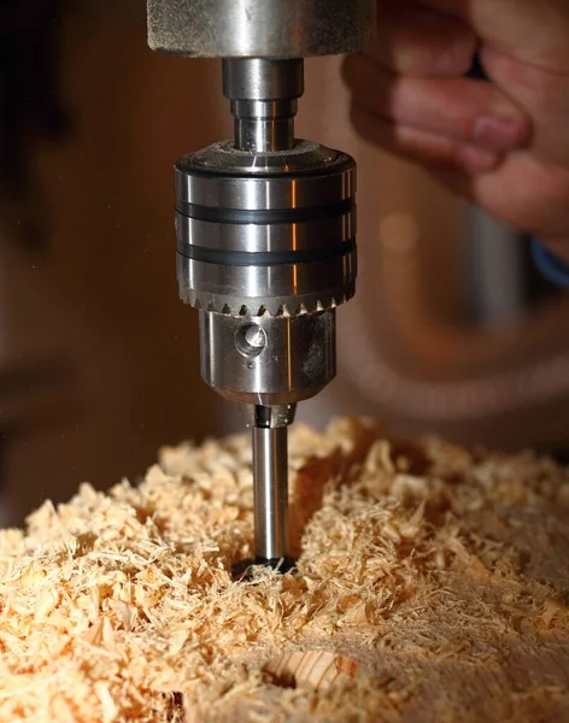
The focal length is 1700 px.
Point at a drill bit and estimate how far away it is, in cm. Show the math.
Location: (270, 493)
Edges: (269, 427), (271, 564)
Size in the image = sqrt((271 - 269)**2 + (564 - 427)**2) = 137 px
Physical size ~ 4.1 cm
Depth = focal length * physical size / size in the image = 1700 * 4.1 / 137 = 50.9 cm
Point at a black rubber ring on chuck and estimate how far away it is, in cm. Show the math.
Location: (264, 254)
Edges: (181, 254), (353, 250)
Size in the image = sqrt((353 - 181)**2 + (254 - 250)**2) = 172 px
Physical size ~ 4.7 cm
Depth = focal length * physical size / size in the image = 1700 * 4.7 / 172 = 46.5 cm
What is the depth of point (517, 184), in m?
0.647
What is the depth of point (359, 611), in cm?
49.0
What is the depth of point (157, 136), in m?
0.621
